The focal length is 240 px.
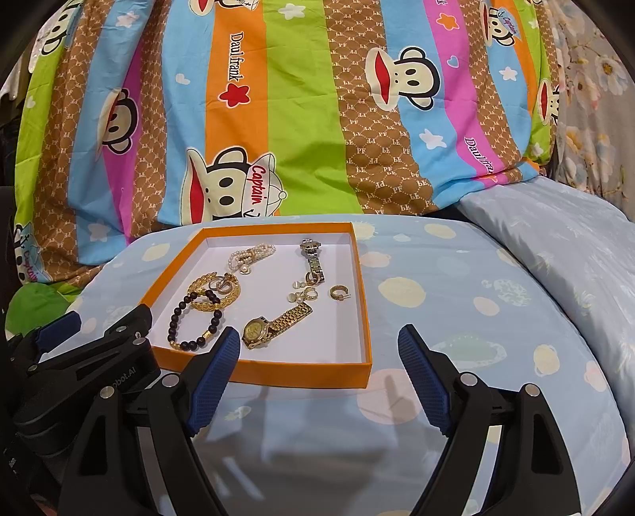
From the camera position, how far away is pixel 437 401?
0.065m

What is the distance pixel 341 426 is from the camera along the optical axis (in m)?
0.132

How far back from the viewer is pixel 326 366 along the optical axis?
0.139 m

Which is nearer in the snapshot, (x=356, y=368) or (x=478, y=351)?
(x=356, y=368)

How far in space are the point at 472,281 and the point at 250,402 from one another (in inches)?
10.00

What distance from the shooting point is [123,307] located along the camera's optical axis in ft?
0.747

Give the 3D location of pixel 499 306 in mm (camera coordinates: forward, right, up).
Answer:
(205, 189, -41)

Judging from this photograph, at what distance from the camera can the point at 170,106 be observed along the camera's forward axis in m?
0.369

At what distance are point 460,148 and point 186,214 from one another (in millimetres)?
620

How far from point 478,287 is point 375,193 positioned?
26.7 centimetres

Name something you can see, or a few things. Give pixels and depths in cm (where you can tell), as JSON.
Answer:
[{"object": "pale blue pillow", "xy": [555, 238]}, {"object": "gold watch", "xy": [258, 331], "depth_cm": 18.8}]

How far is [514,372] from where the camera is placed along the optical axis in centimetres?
14.0

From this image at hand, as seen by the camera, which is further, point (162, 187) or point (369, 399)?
point (162, 187)

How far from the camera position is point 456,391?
0.064 m

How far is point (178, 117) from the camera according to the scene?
0.375 m

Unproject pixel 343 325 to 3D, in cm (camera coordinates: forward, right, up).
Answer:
(20.6, 2.1, -5.0)

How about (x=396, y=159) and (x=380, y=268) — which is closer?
(x=380, y=268)

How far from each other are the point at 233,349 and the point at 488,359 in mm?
191
